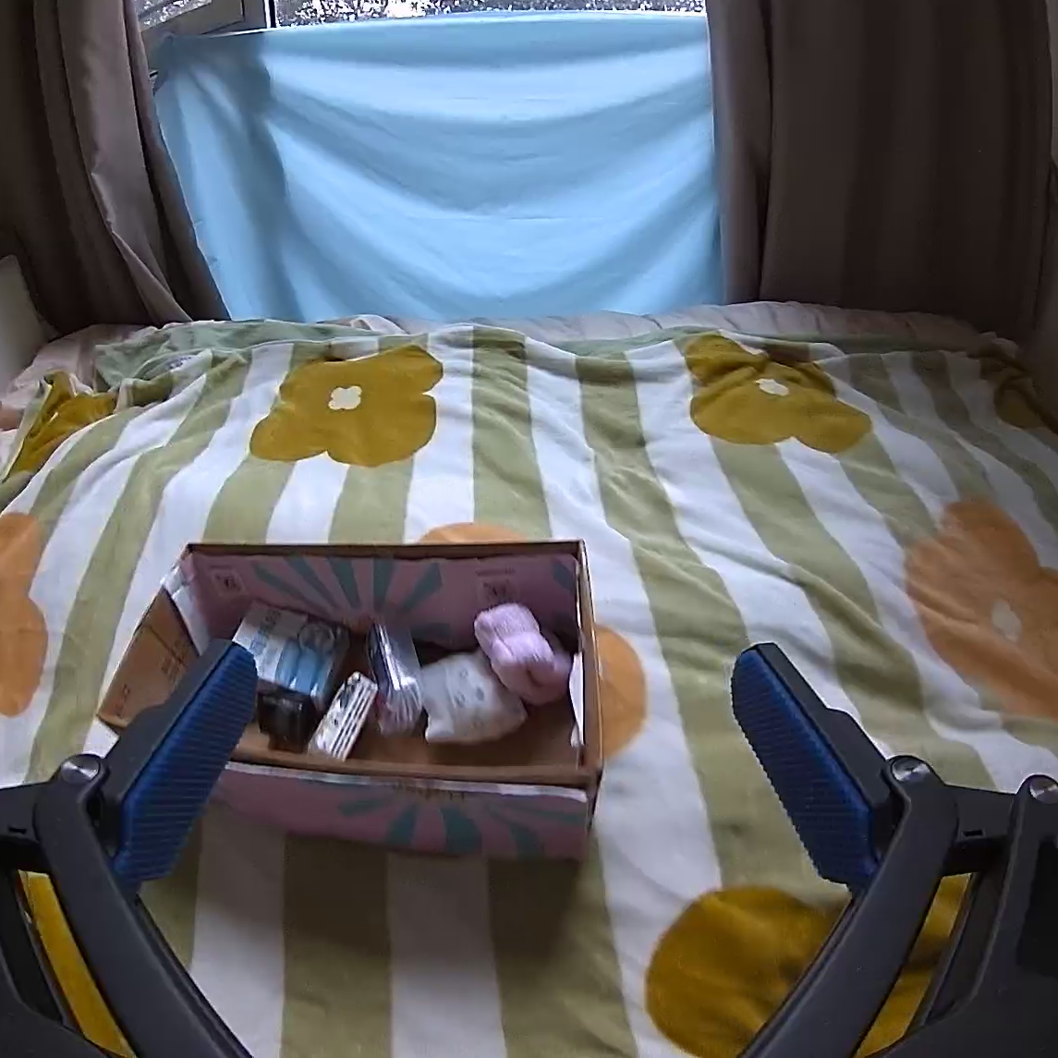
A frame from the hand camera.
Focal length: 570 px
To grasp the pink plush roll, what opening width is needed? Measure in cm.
3.9 centimeters
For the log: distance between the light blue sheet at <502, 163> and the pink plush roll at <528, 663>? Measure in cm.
93.0 centimeters
